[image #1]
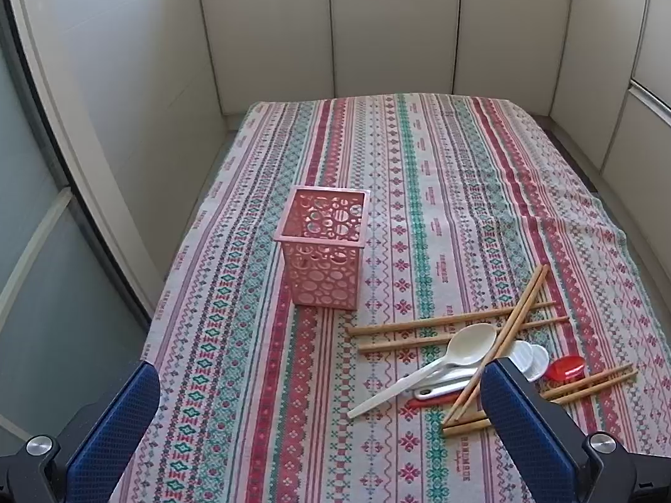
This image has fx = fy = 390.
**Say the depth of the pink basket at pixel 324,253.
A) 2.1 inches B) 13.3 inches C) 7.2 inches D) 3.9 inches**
B

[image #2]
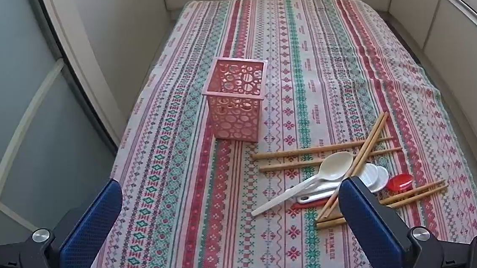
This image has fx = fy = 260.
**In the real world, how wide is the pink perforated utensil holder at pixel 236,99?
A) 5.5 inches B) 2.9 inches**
B

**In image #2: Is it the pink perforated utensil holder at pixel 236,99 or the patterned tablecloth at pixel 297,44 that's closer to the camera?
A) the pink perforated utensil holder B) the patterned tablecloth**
A

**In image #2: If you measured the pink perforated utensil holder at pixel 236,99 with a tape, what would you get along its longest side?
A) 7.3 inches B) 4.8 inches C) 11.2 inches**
B

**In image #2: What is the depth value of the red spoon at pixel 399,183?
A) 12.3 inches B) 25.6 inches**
A

